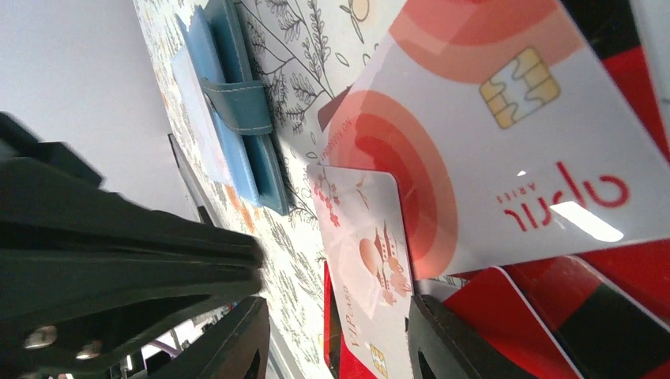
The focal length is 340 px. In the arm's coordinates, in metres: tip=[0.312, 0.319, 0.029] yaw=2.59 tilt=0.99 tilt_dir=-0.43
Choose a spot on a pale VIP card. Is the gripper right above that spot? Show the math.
Pale VIP card: at (355, 193)
Spot straight below the gripper: (393, 286)
Error right in the image: about -0.020 m
Error up in the image: about 0.023 m
Image right, in the arm's axes = (cos(yaw), sin(yaw)) = (cos(2.59), sin(2.59)) = (-0.852, 0.524)
Image up, in the arm's axes = (-sin(yaw), cos(yaw)) = (-0.524, -0.852)
Move = error right * image right + error up * image up = -0.020 * (-0.852, 0.524) + 0.023 * (-0.524, -0.852) = (0.005, -0.030) m
New position = tip + move = (0.312, 0.319) + (0.005, -0.030) = (0.317, 0.289) m
Length of the move = sqrt(0.005^2 + (-0.030)^2) = 0.030 m
Lined up (within 0.02 m)? 0.030 >= 0.02, so no
